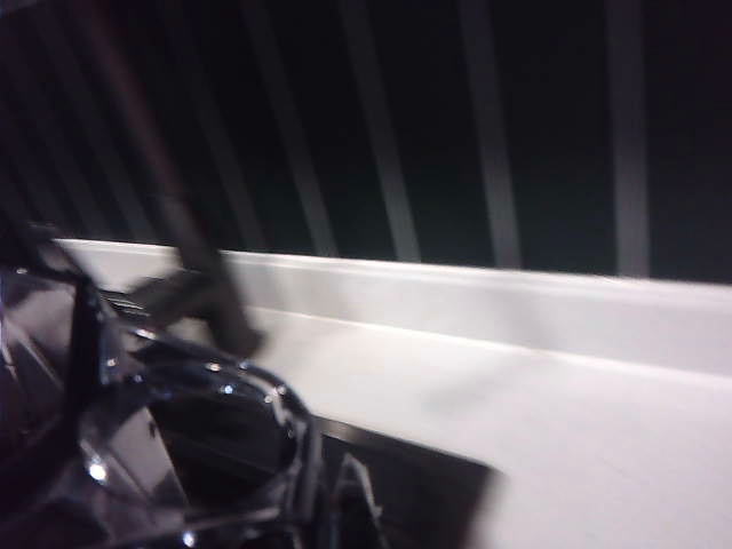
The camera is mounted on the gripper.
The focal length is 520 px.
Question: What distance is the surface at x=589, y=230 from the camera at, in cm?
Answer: About 32.0 centimeters.

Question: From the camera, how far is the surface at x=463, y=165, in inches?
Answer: I'd estimate 13.3 inches.

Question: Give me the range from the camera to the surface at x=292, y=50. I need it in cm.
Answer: I'd say 36.0 centimeters.

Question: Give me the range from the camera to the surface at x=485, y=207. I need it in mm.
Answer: I'd say 346 millimeters.

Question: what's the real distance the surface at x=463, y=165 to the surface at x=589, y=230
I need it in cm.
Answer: roughly 8.8 centimeters

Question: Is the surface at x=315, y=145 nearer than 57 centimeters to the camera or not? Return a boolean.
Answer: true

